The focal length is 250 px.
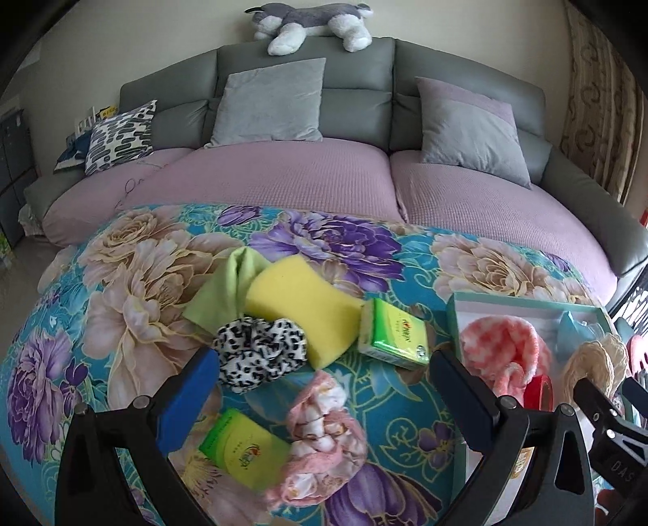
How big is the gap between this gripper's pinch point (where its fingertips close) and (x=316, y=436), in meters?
0.067

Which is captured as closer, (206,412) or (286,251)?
(206,412)

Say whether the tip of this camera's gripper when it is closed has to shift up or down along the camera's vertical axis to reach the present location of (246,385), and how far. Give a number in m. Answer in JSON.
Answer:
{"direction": "down", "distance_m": 0.043}

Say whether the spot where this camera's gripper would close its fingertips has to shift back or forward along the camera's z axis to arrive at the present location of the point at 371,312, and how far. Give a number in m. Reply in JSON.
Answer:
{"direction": "forward", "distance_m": 0.064}

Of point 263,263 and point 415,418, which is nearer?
point 415,418

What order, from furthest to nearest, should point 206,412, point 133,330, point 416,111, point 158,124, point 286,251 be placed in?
1. point 158,124
2. point 416,111
3. point 286,251
4. point 133,330
5. point 206,412

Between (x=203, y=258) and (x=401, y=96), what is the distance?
2.975 feet

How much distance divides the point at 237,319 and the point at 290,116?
719 millimetres

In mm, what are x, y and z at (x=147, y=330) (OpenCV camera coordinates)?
(-192, 57, 219)

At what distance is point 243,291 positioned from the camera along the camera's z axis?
20.9cm

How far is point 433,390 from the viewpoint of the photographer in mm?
189

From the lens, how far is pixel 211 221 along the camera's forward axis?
36.3 cm

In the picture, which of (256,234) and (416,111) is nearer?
(256,234)

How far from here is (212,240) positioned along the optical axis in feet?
1.078

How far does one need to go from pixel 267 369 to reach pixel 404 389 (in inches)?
4.62

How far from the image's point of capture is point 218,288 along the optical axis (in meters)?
0.210

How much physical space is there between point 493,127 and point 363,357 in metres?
0.830

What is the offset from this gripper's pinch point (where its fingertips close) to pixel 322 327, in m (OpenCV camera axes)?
(0.000, 0.004, 0.066)

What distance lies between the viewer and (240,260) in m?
0.218

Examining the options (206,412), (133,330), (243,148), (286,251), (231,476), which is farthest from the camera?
(243,148)

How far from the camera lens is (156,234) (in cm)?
33.7

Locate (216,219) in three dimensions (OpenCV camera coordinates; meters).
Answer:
(-0.171, -0.095, 0.367)

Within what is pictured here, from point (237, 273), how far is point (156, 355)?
0.124m

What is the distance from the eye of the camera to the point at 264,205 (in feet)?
1.348

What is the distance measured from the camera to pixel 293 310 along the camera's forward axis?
0.197 m

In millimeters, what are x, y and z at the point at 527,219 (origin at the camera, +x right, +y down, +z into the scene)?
(474, -137, 420)

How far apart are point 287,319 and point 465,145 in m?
0.734
